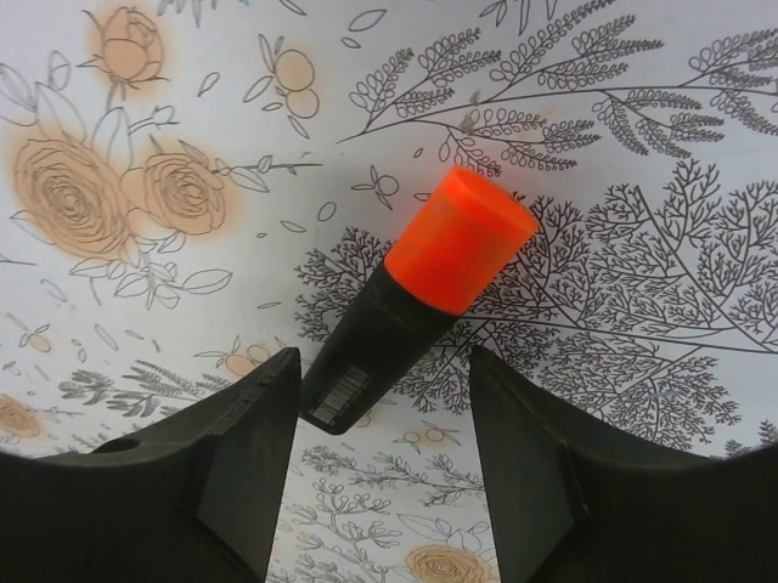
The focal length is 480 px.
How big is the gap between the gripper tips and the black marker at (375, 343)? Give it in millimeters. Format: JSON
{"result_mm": 16}
